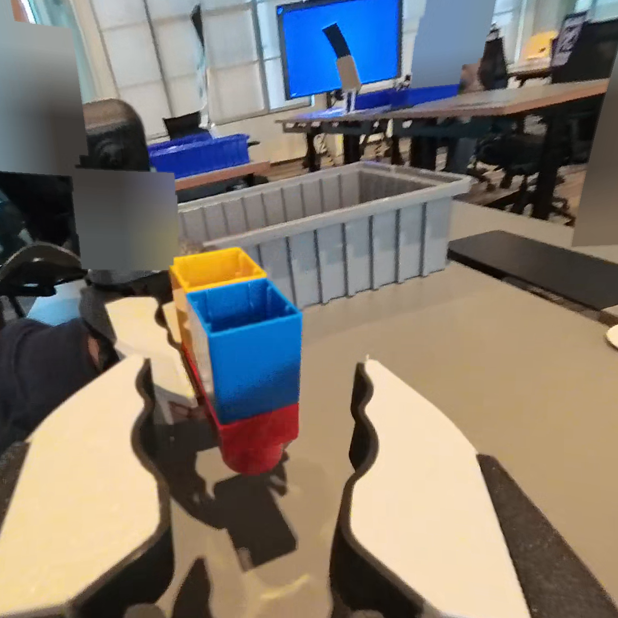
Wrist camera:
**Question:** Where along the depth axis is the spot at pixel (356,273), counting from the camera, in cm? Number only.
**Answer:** 52.3

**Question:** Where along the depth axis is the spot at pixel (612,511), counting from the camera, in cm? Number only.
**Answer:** 23.2

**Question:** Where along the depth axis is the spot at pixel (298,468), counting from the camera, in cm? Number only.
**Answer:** 27.6

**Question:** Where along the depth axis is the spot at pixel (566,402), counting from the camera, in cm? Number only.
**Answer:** 31.7

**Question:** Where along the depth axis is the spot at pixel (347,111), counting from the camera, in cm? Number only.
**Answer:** 394.7

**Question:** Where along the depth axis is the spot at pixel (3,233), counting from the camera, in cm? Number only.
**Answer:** 376.9

